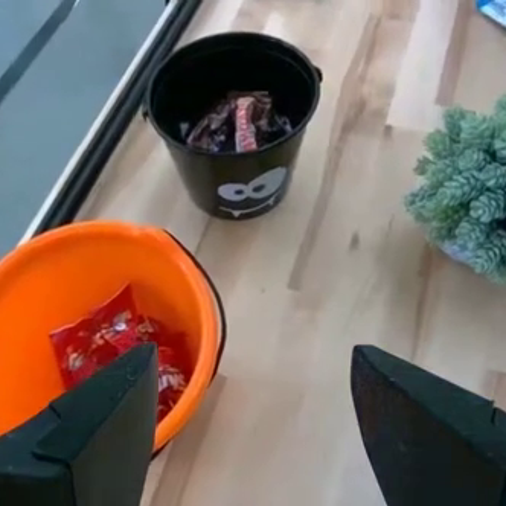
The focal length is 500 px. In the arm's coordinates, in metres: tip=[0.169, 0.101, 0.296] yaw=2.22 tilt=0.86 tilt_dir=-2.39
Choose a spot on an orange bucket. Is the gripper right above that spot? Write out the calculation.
Orange bucket: pixel (73, 265)
Going straight down, the gripper lands at: (273, 496)
Gap right in the picture ≈ -0.136 m
Gap up in the picture ≈ 0.148 m
Picture right, in the arm's axes = (cos(yaw), sin(yaw)) = (cos(2.22), sin(2.22)) = (-0.605, 0.797)
Picture up, in the arm's axes = (-sin(yaw), cos(yaw)) = (-0.797, -0.605)
Move = gap right * picture right + gap up * picture up = -0.136 * (-0.605, 0.797) + 0.148 * (-0.797, -0.605) = (-0.036, -0.198) m
Goal = tip + move = (0.169, 0.101) + (-0.036, -0.198) = (0.133, -0.097) m
Length of the move = sqrt((-0.036)^2 + (-0.198)^2) = 0.201 m
Lined up (within 0.02 m)? 0.201 >= 0.02, so no
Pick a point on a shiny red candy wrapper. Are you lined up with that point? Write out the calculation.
Shiny red candy wrapper: pixel (90, 342)
Going straight down, the gripper lands at: (273, 496)
Gap right in the picture ≈ -0.134 m
Gap up in the picture ≈ 0.105 m
Picture right, in the arm's axes = (cos(yaw), sin(yaw)) = (cos(2.22), sin(2.22)) = (-0.605, 0.797)
Picture up, in the arm's axes = (-sin(yaw), cos(yaw)) = (-0.797, -0.605)
Move = gap right * picture right + gap up * picture up = -0.134 * (-0.605, 0.797) + 0.105 * (-0.797, -0.605) = (-0.003, -0.170) m
Goal = tip + move = (0.169, 0.101) + (-0.003, -0.170) = (0.166, -0.069) m
Length of the move = sqrt((-0.003)^2 + (-0.170)^2) = 0.170 m
Lined up (within 0.02 m)? 0.170 >= 0.02, so no
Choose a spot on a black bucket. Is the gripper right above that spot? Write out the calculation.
Black bucket: pixel (235, 61)
Going straight down, the gripper lands at: (273, 496)
Gap right in the picture ≈ -0.011 m
Gap up in the picture ≈ 0.367 m
Picture right, in the arm's axes = (cos(yaw), sin(yaw)) = (cos(2.22), sin(2.22)) = (-0.605, 0.797)
Picture up, in the arm's axes = (-sin(yaw), cos(yaw)) = (-0.797, -0.605)
Move = gap right * picture right + gap up * picture up = -0.011 * (-0.605, 0.797) + 0.367 * (-0.797, -0.605) = (-0.286, -0.231) m
Goal = tip + move = (0.169, 0.101) + (-0.286, -0.231) = (-0.117, -0.130) m
Length of the move = sqrt((-0.286)^2 + (-0.231)^2) = 0.368 m
Lined up (within 0.02 m)? 0.368 >= 0.02, so no
